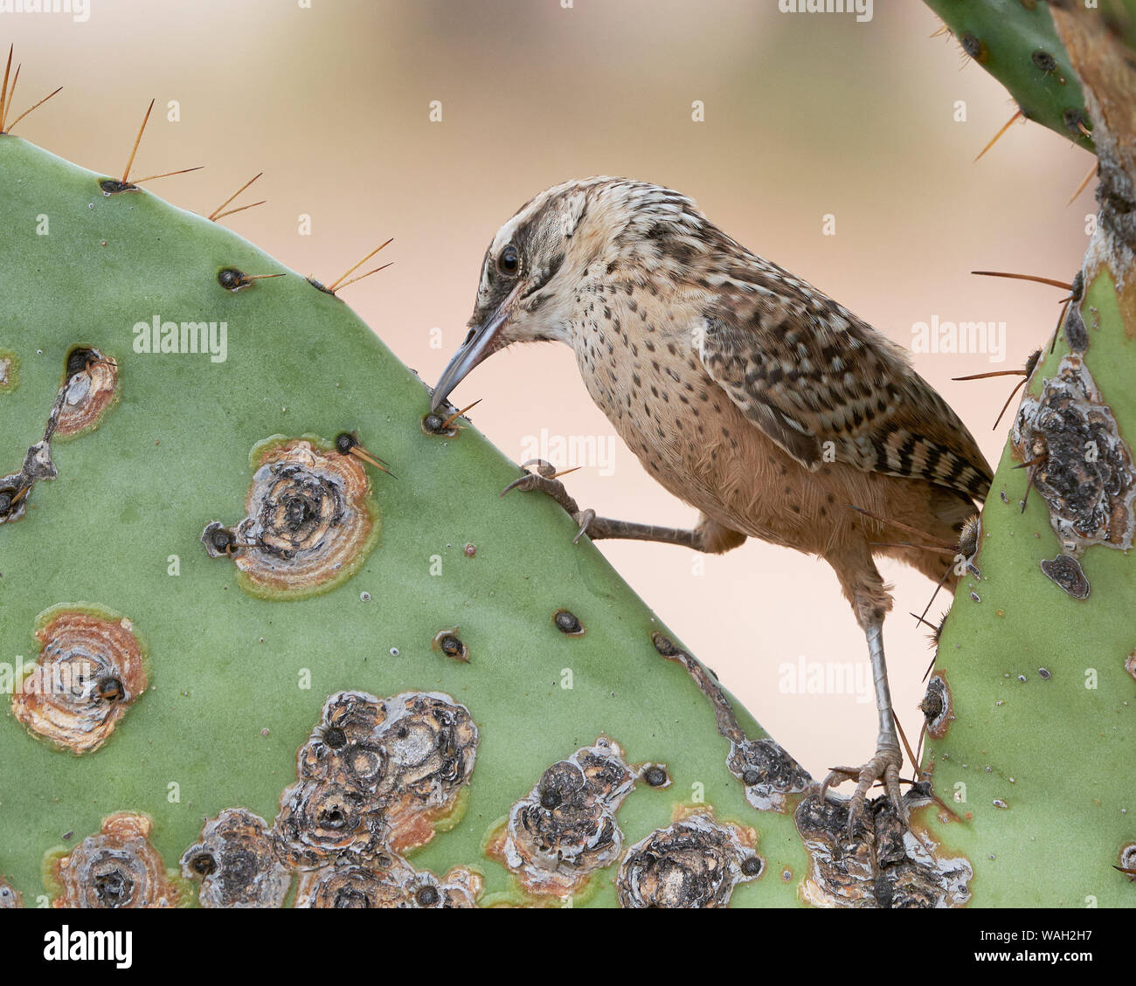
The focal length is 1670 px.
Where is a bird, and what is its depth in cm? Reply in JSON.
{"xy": [735, 399], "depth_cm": 29.4}
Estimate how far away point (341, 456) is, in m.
0.26
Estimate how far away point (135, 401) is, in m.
0.25
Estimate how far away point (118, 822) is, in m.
0.25
